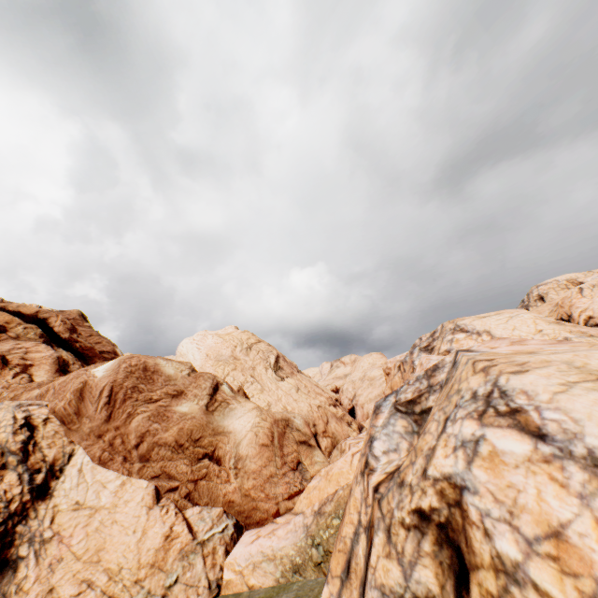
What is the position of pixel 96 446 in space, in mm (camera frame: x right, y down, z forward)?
(-12368, 8998, 18281)

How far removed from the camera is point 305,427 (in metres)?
24.1

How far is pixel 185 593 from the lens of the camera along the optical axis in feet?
44.9

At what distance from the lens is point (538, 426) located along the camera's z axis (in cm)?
485

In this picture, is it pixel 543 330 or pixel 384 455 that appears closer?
pixel 384 455

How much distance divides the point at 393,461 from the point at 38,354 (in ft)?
120

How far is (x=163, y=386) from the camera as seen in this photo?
70.7 feet

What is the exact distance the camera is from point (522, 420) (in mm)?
5086

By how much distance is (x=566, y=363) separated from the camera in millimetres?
5812

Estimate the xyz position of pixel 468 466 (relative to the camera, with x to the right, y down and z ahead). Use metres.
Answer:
(3.00, 2.97, 5.30)

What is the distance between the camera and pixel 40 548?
45.4 feet

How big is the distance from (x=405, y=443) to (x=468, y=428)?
3576 mm

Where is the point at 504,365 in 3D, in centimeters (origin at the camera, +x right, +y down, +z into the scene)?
(432, 141, 630)

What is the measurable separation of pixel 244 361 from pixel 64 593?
19389mm

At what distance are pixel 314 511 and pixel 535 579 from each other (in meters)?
13.9

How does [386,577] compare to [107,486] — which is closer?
[386,577]

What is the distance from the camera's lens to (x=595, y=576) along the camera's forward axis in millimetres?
3521

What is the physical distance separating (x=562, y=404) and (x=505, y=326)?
25.6 meters

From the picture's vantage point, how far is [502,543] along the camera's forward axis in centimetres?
433

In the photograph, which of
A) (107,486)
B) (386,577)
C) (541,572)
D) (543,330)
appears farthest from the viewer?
(543,330)

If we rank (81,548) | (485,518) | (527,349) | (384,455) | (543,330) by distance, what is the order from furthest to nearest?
(543,330) > (81,548) > (384,455) > (527,349) > (485,518)

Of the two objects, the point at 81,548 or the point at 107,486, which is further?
the point at 107,486

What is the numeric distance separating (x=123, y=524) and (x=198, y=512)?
3939mm
